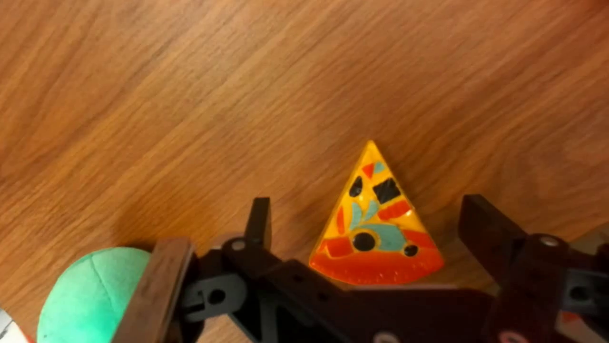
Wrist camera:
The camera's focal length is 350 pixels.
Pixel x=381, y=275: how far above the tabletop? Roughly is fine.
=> 2 centimeters
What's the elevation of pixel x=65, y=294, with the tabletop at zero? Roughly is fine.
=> 5 centimeters
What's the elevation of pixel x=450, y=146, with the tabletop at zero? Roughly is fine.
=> 0 centimeters
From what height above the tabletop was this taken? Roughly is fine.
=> 17 centimeters
